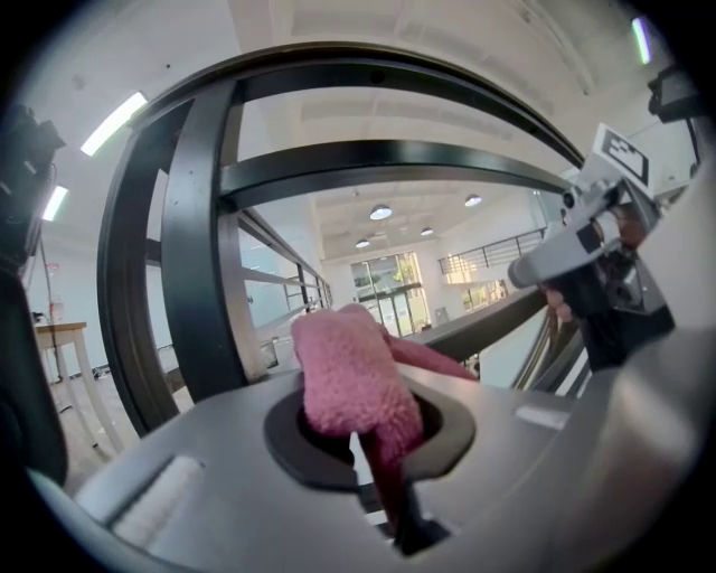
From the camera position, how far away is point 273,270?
14.140ft

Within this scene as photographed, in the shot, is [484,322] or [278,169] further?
[484,322]

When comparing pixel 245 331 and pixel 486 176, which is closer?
pixel 245 331

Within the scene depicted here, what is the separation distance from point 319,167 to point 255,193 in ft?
0.182

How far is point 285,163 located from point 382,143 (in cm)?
8.3

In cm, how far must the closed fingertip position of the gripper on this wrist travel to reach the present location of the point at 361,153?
15.8

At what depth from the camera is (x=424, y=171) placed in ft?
0.469

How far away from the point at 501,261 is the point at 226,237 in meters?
6.710

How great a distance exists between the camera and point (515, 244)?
418.5 cm

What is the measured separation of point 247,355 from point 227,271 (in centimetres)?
6.6

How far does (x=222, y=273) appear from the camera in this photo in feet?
0.331

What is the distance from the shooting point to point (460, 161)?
0.138 metres

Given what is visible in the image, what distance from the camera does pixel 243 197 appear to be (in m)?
0.114

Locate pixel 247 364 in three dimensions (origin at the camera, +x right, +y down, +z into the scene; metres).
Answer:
(-0.083, 0.063, 0.104)

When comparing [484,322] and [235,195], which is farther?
[484,322]

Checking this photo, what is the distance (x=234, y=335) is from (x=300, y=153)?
0.146 m

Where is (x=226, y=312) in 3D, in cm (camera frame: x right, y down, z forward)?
(-9.2, 2.3, 9.8)

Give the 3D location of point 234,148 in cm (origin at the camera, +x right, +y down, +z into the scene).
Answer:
(-13.1, -13.8, 12.5)

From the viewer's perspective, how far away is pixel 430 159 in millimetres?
131

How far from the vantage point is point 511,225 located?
4183 mm

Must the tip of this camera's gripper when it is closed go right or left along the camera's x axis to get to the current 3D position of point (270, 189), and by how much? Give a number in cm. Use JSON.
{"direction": "left", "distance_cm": 8.1}

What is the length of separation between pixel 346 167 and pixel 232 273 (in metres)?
0.124

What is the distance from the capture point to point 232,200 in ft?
0.364

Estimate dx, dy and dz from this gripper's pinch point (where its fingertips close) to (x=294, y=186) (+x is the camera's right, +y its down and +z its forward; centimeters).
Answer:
(-6.2, -13.1, 1.6)
